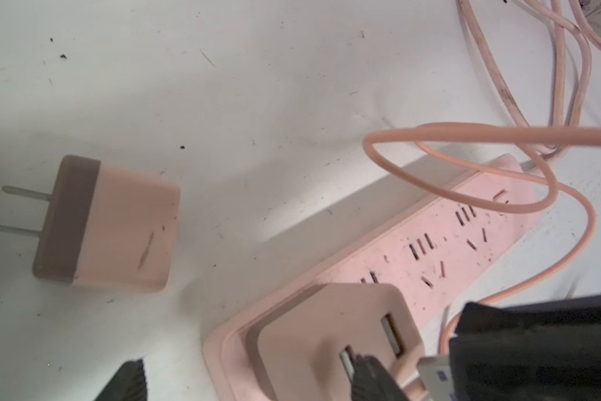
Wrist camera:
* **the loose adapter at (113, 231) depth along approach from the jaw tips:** 5 cm.
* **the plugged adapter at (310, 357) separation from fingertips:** 2 cm.
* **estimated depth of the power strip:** 19 cm.
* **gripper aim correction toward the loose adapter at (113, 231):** Left: 5 cm and up: 0 cm.
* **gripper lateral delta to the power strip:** Right: 7 cm.
